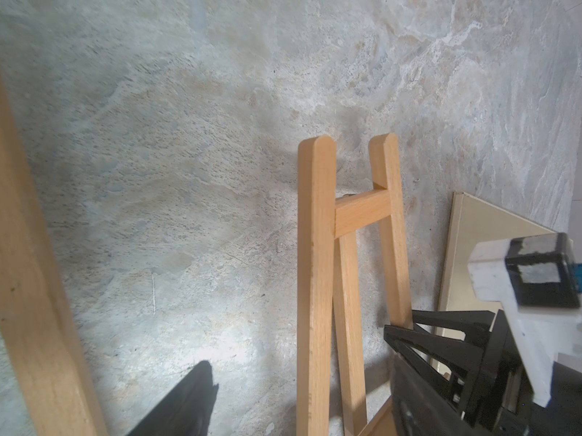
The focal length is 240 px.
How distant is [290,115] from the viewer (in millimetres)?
184

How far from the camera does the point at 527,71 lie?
369mm

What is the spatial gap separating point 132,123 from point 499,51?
443 millimetres

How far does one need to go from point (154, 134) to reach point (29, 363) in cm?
11.3

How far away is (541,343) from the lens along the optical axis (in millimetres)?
134

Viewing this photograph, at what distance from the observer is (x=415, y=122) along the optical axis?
24.9 cm

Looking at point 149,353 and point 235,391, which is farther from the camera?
point 235,391

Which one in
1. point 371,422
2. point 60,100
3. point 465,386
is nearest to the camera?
point 60,100

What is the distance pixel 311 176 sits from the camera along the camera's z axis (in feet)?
0.411

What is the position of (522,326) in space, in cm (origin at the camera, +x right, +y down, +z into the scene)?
(13.7, 6.0, 13.4)

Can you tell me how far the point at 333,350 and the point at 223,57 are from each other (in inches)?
8.85

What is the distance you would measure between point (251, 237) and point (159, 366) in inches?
3.62

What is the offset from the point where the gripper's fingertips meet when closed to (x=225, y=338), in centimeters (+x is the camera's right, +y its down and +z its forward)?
(-5.0, 2.3, 7.4)

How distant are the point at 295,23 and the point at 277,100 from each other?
5.6 centimetres

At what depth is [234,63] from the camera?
0.540 feet

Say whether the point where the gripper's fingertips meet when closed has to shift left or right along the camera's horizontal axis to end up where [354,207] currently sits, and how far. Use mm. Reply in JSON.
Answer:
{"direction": "right", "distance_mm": 36}

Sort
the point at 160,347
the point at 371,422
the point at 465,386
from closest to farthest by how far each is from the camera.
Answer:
the point at 160,347 < the point at 465,386 < the point at 371,422

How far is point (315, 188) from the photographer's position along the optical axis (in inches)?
4.98

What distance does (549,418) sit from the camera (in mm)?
139

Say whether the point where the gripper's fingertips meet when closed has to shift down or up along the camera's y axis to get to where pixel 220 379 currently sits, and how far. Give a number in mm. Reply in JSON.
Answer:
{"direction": "down", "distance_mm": 50}

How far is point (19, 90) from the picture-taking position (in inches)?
4.75

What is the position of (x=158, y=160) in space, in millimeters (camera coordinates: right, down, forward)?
(-76, -31, 147)

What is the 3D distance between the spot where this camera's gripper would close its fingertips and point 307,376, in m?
0.051

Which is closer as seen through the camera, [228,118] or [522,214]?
[228,118]

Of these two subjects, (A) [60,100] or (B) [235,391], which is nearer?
(A) [60,100]

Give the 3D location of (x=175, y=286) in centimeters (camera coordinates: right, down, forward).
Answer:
(-7.0, 4.0, 15.2)

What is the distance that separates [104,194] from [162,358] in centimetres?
9.5
